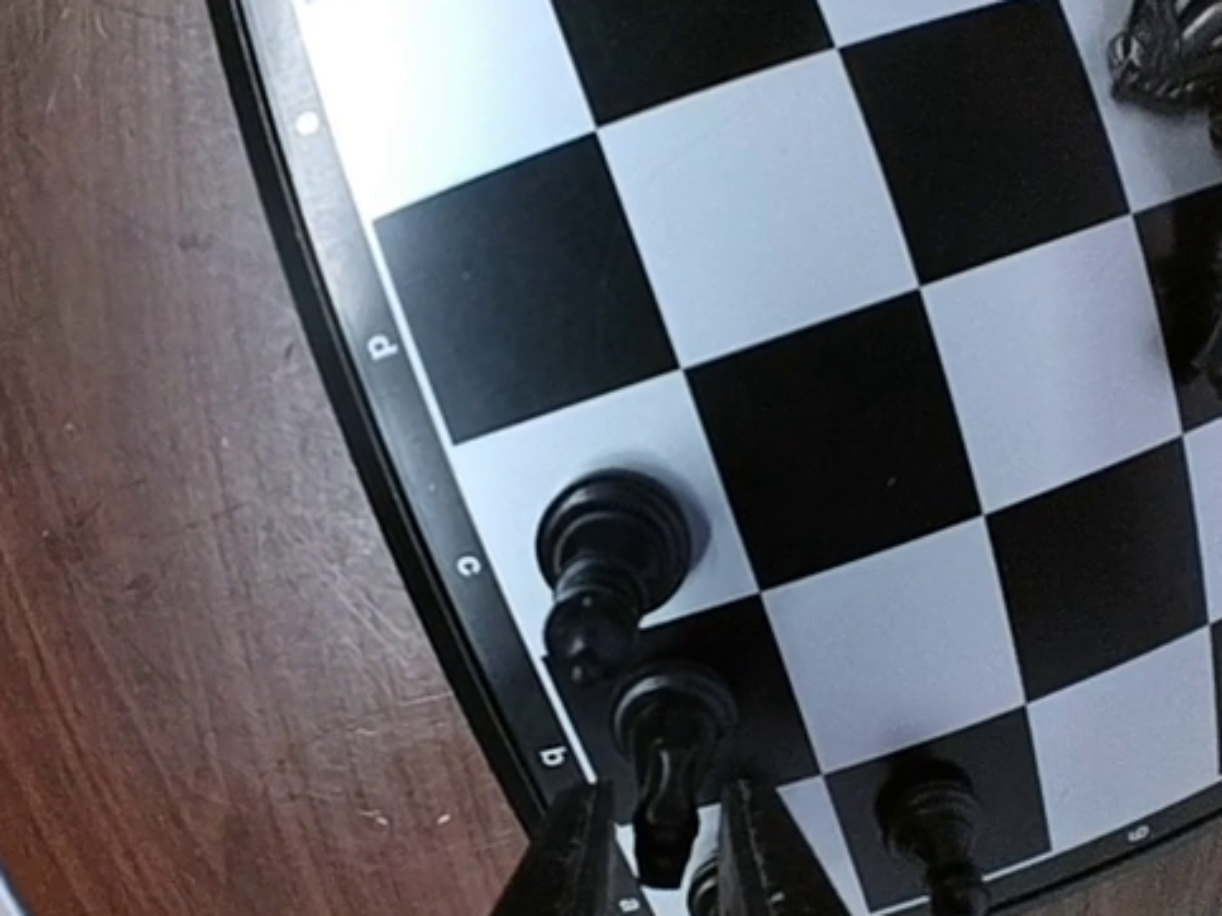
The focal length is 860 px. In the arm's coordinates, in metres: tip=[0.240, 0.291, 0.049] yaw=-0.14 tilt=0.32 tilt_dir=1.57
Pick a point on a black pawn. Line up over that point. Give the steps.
Black pawn: pixel (616, 535)
Going straight down, the gripper lands at: (673, 735)
Gap right in the picture ~ -0.007 m
Gap up in the picture ~ 0.034 m
Picture right, in the arm's axes = (cos(yaw), sin(yaw)) = (cos(-0.14), sin(-0.14)) = (0.990, -0.140)
Picture up, in the arm's axes = (-sin(yaw), cos(yaw)) = (0.140, 0.990)
Move = gap right * picture right + gap up * picture up = -0.007 * (0.990, -0.140) + 0.034 * (0.140, 0.990) = (-0.002, 0.035) m
Goal = tip + move = (0.240, 0.291) + (-0.002, 0.035) = (0.238, 0.326) m
Distance to move = sqrt((-0.002)**2 + 0.035**2) = 0.035 m
Lined up to begin with (within 0.02 m)? 0.035 >= 0.02, so no
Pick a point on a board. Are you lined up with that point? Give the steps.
Board: pixel (699, 158)
Going straight down, the gripper lands at: (673, 735)
Gap right in the picture ~ 0.004 m
Gap up in the picture ~ 0.078 m
Picture right, in the arm's axes = (cos(yaw), sin(yaw)) = (cos(-0.14), sin(-0.14)) = (0.990, -0.140)
Picture up, in the arm's axes = (-sin(yaw), cos(yaw)) = (0.140, 0.990)
Move = gap right * picture right + gap up * picture up = 0.004 * (0.990, -0.140) + 0.078 * (0.140, 0.990) = (0.015, 0.077) m
Goal = tip + move = (0.240, 0.291) + (0.015, 0.077) = (0.255, 0.368) m
Distance to move = sqrt(0.015**2 + 0.077**2) = 0.078 m
Lined up (within 0.02 m)? 0.078 >= 0.02, so no
